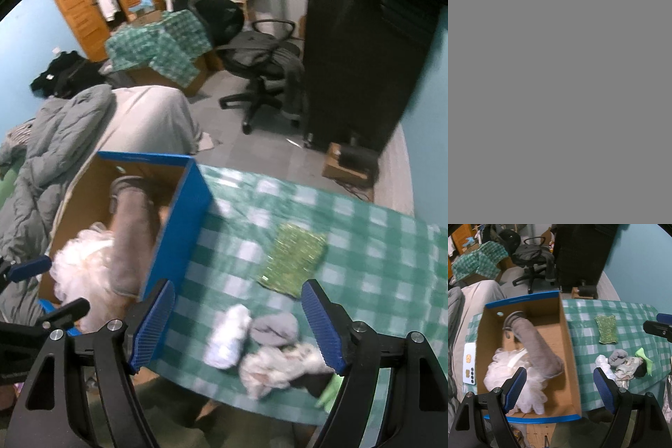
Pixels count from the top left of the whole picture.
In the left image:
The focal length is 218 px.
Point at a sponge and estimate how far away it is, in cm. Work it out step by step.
Pixel: (294, 262)
Opposite edges: (270, 250), (316, 270)
Size in pixels = sqrt((316 - 270)^2 + (270 - 250)^2) = 50 px
Actual size: about 7.5 cm
Distance = focal length * actual size / size in pixels = 218 * 7.5 / 50 = 32.7 cm
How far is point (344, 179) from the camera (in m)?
1.066
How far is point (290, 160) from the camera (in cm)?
118.6
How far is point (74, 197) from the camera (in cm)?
30.8
